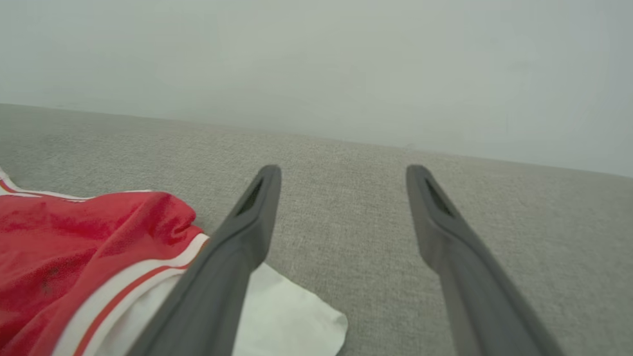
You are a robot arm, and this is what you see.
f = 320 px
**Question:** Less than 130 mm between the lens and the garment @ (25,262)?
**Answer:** no

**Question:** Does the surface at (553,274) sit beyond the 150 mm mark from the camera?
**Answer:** yes

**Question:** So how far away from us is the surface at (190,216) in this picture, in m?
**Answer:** Approximately 0.208 m.

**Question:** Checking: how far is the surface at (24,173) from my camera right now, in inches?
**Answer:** Approximately 10.9 in.

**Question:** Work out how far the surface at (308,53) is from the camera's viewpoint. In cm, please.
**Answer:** Estimated at 49.4 cm.

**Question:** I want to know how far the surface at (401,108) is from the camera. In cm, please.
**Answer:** The camera is 50.2 cm from the surface at (401,108).

